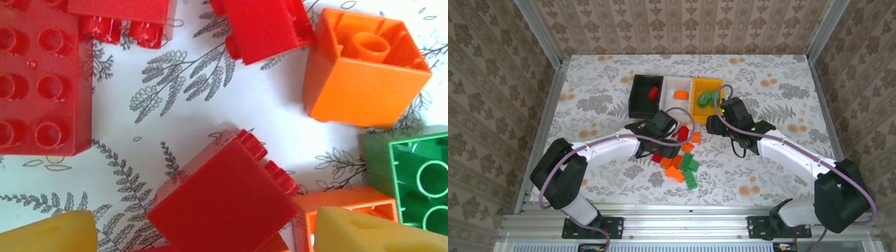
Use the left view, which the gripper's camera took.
Vertical direction from the gripper axis to the long red brick at [34, 64] in wrist view ... up
the long red brick at [34, 64] lateral side vs the fingertips ... left
remaining stroke from the fingertips to the tilted red brick at [223, 205] ... 1.3cm
the tilted red brick at [223, 205] sideways distance from gripper ... 0.6cm right
